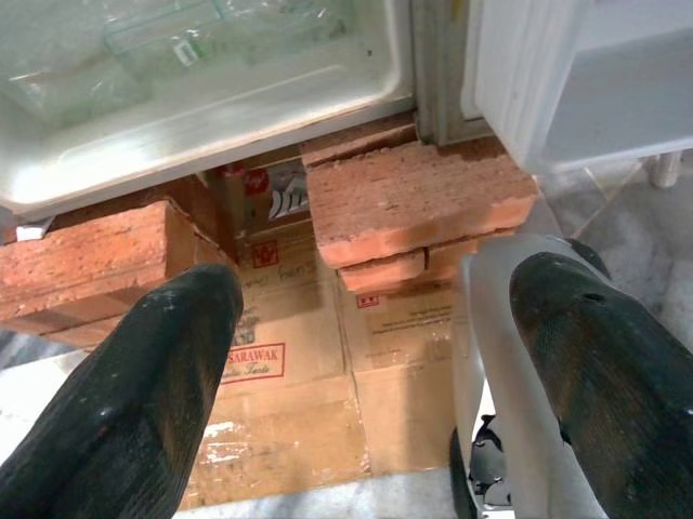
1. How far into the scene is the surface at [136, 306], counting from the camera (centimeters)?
7.1 centimeters
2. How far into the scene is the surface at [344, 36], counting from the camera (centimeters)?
43.2 centimeters
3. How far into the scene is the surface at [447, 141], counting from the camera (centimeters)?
38.6 centimeters
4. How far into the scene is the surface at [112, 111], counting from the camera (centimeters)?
45.6 centimeters
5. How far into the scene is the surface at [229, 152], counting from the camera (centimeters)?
43.5 centimeters
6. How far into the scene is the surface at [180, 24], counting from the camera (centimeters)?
40.0 centimeters
